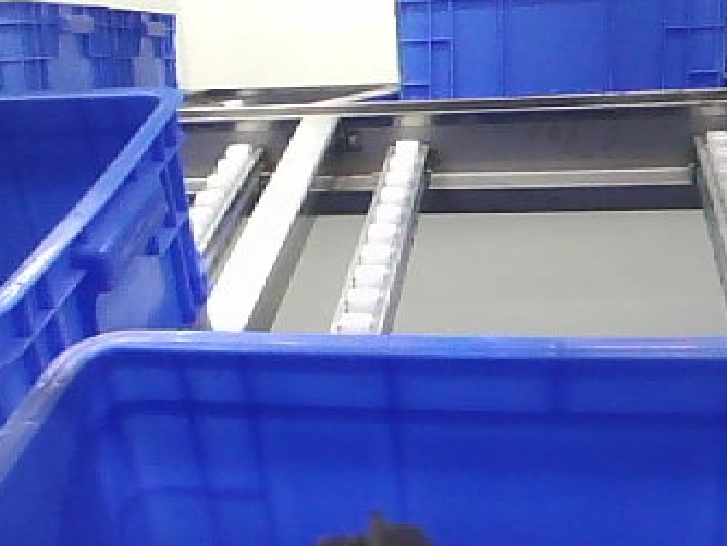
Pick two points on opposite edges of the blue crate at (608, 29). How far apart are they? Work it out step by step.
Physical size ≈ 40.3 cm
Edges: (398, 40), (726, 22)
Apparent size = sqrt((726 - 398)^2 + (40 - 22)^2) = 328 px
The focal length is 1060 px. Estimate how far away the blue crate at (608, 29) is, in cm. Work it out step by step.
Distance = focal length * physical size / apparent size = 1060 * 40.3 / 328 = 130.2 cm
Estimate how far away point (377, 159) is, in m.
1.071
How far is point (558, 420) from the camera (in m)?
0.442
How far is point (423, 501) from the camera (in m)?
0.478
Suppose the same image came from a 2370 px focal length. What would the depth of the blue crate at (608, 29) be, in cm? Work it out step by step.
Distance = focal length * physical size / apparent size = 2370 * 40.3 / 328 = 291.2 cm
